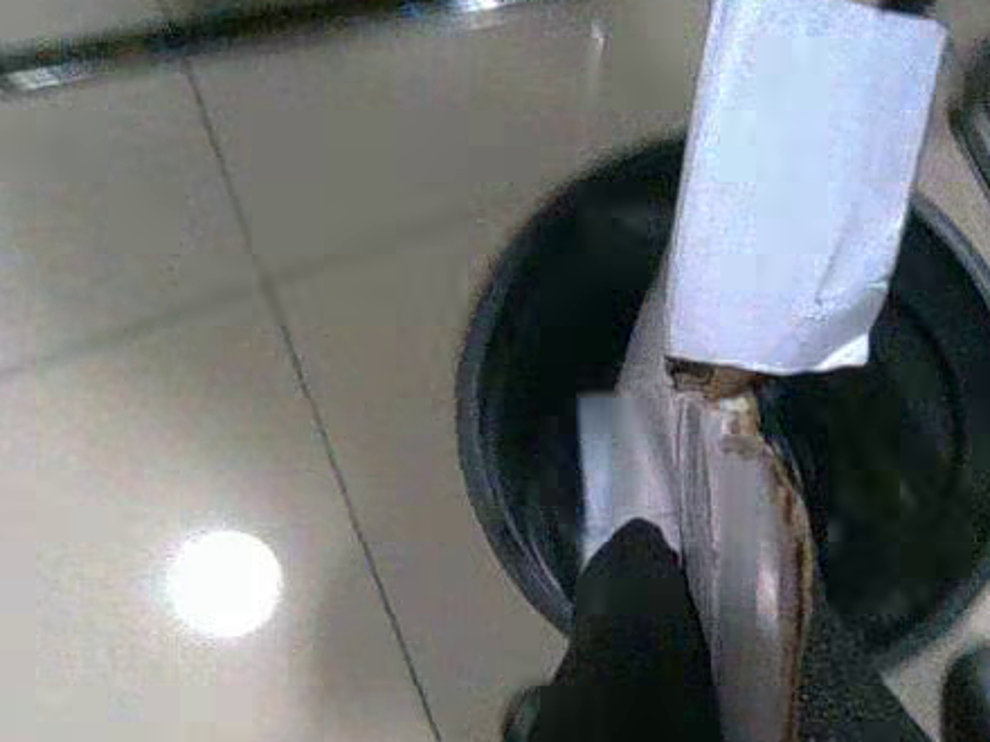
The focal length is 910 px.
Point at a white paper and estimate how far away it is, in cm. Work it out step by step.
Position in the image: (815, 88)
Endpoints: (686, 154), (907, 197)
Size in the image = sqrt((907 - 686)**2 + (197 - 154)**2) = 225 px
Actual size ~ 1.9 cm
Distance from the camera = focal length * actual size / size in the image = 910 * 1.9 / 225 = 7.7 cm
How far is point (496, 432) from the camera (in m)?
0.410
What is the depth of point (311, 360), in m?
0.631
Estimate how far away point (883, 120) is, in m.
0.074
